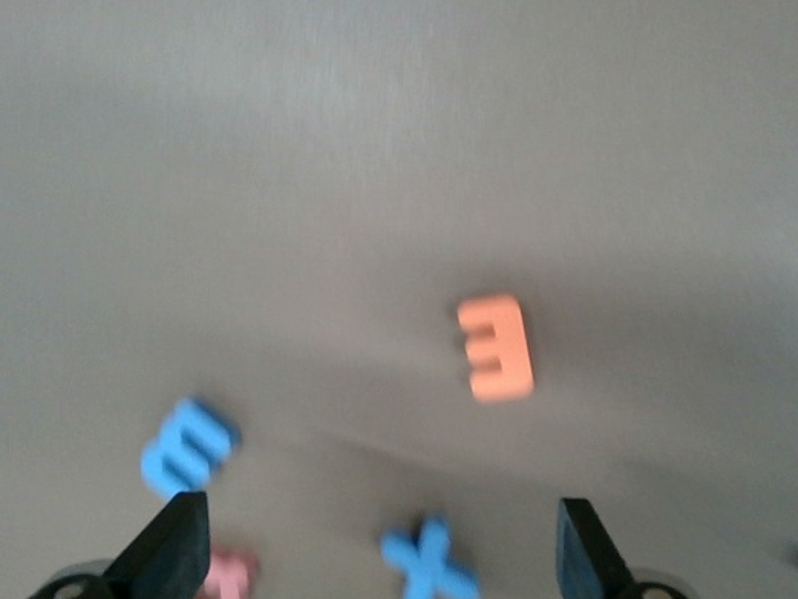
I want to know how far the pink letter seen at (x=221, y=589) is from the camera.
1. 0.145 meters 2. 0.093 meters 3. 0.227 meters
3.
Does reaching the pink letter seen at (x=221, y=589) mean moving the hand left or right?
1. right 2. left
2.
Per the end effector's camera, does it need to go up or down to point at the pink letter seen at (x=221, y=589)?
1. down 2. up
1.
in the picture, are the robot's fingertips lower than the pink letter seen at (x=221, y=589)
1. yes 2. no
2.
